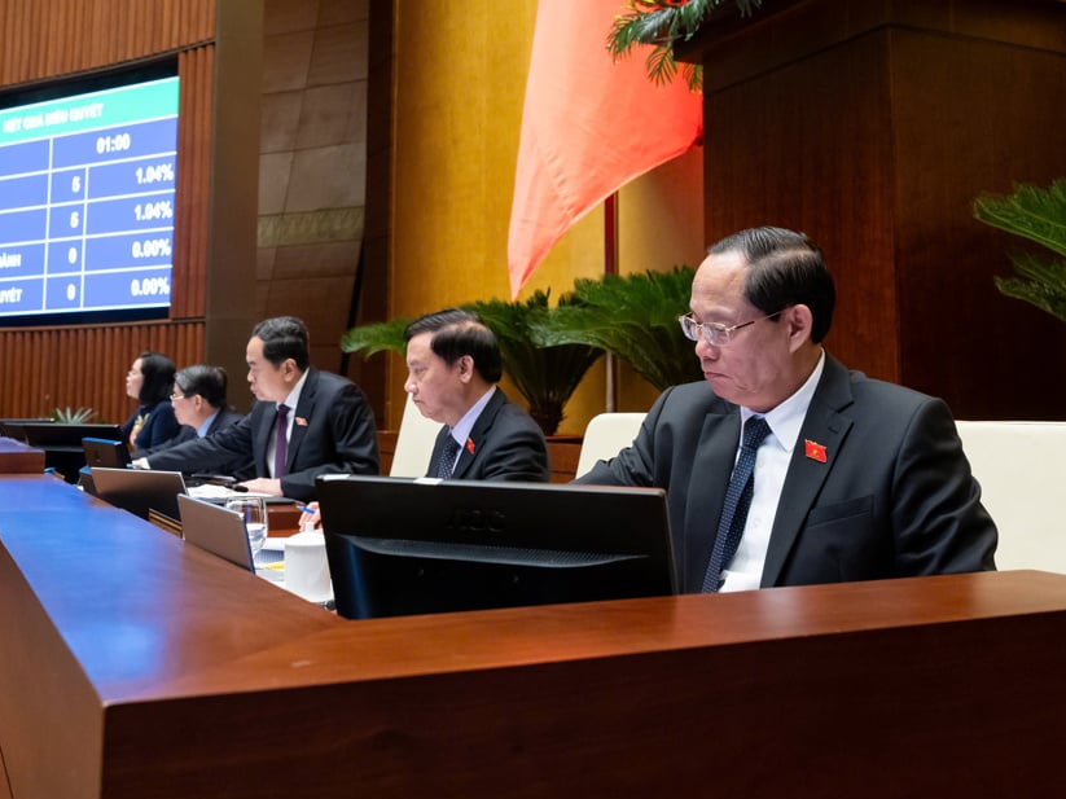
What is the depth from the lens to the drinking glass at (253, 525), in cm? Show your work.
Edge pixels: (226, 499), (258, 560)
Real size parallel to the image plane ≈ 14.2 cm
Size in pixels = √((258 - 226)² + (560 - 499)²) = 69 px
Focal length ≈ 1070 px
Distance from the camera = focal length × real size / size in pixels = 1070 × 14.2 / 69 = 220.2 cm
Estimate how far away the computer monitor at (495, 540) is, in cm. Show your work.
Edge pixels: (325, 549), (669, 522)
Real size parallel to the image plane ≈ 33.4 cm
Size in pixels = √((669 - 325)² + (549 - 522)²) = 345 px
Distance from the camera = focal length × real size / size in pixels = 1070 × 33.4 / 345 = 103.6 cm
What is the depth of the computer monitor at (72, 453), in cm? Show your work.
Edge pixels: (27, 444), (124, 448)
Real size parallel to the image plane ≈ 37.7 cm
Size in pixels = √((124 - 27)² + (448 - 444)²) = 97 px
Distance from the camera = focal length × real size / size in pixels = 1070 × 37.7 / 97 = 415.9 cm
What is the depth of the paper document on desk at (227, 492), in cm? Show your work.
Edge pixels: (187, 491), (281, 491)
Real size parallel to the image plane ≈ 26.1 cm
Size in pixels = 281 - 187 = 94 px
Distance from the camera = focal length × real size / size in pixels = 1070 × 26.1 / 94 = 297.1 cm
